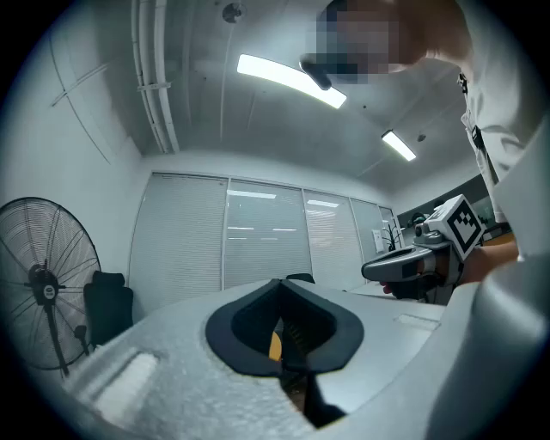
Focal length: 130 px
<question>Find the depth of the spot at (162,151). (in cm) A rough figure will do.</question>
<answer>138 cm</answer>
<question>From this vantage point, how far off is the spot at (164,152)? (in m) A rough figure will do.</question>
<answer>1.40 m</answer>
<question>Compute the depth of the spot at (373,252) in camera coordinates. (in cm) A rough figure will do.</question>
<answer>212 cm</answer>
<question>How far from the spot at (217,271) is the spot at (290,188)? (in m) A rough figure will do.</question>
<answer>1.48 m</answer>
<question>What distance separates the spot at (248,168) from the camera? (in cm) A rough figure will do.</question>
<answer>178 cm</answer>
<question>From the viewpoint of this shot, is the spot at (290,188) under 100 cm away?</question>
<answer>no</answer>
